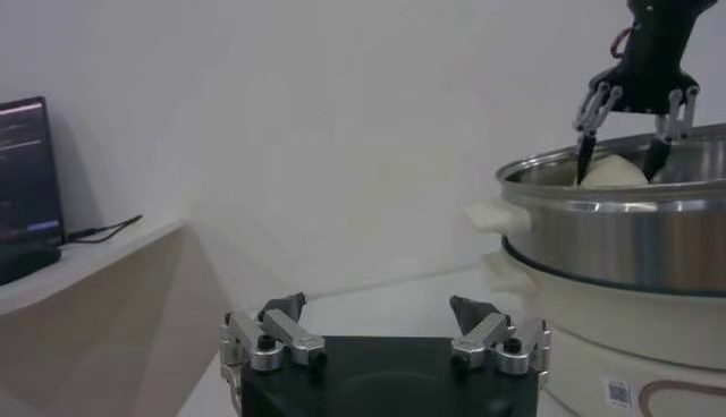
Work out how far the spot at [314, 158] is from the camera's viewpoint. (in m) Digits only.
0.672
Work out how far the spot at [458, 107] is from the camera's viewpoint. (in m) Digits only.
0.657
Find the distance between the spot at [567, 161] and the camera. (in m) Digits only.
0.454
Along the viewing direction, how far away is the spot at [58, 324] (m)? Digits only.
0.745
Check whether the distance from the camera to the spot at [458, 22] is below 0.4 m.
No.
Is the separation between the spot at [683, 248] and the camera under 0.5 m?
Yes.
